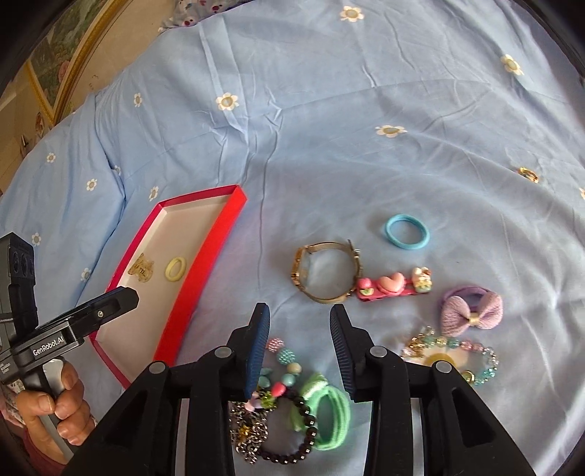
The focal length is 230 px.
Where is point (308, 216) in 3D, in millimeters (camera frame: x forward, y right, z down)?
(249, 12, -38)

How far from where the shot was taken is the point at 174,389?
0.201 ft

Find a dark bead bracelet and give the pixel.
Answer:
[293, 439]

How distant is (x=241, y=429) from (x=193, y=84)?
583 millimetres

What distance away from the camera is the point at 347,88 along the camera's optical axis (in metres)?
0.32

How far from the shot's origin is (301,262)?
20.1 cm

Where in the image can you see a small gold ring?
[528, 175]

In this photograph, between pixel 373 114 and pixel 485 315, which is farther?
pixel 373 114

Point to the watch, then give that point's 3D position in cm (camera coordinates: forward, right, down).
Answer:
[325, 273], at (19.6, 2.5, 1.9)

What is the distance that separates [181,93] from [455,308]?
606mm

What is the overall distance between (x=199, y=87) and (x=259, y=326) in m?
0.51

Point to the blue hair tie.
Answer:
[407, 231]

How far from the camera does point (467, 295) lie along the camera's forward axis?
0.12 metres

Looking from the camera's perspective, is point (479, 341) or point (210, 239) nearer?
point (479, 341)

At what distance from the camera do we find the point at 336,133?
0.32 meters

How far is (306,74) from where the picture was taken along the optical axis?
33.2cm

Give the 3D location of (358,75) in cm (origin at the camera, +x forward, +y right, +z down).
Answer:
(30.4, 10.9, -31.6)

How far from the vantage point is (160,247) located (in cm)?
31.8

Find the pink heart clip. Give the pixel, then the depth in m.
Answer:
(393, 285), 0.152 m

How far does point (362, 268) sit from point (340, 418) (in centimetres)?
11.6

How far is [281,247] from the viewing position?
0.24 m

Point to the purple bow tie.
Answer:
[472,309]

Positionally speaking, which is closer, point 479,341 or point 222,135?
point 479,341
